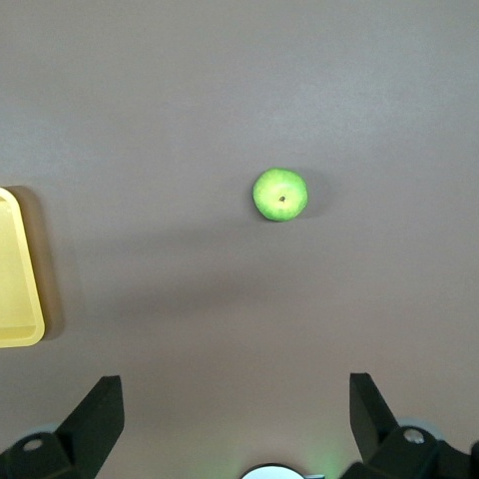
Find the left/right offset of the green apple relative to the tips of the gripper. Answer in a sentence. Lining my fingers up with the green apple takes a sideways move of 4.0 cm right.
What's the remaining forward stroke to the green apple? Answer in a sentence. The remaining forward travel before the fingers are even with the green apple is 37.9 cm.
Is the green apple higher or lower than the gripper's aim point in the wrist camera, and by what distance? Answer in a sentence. Looking through the wrist camera, the vertical separation between the gripper's forward line and the green apple is 8.1 cm up.
